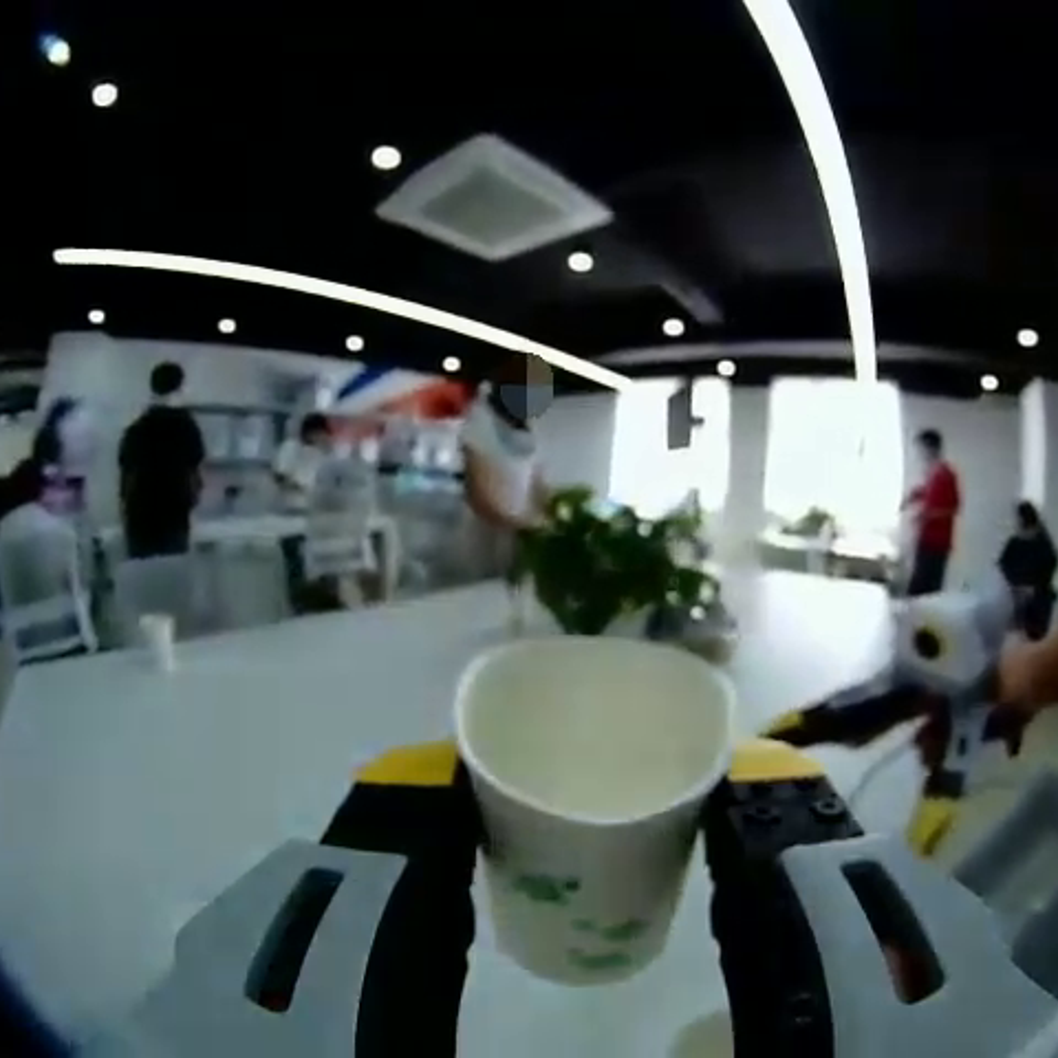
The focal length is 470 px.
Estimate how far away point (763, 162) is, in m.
1.680
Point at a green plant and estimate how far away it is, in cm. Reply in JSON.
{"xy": [600, 567], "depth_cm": 74.9}
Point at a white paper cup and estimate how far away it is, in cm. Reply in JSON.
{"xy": [596, 739], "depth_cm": 12.6}
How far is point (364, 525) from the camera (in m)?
2.826
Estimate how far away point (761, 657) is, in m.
0.883
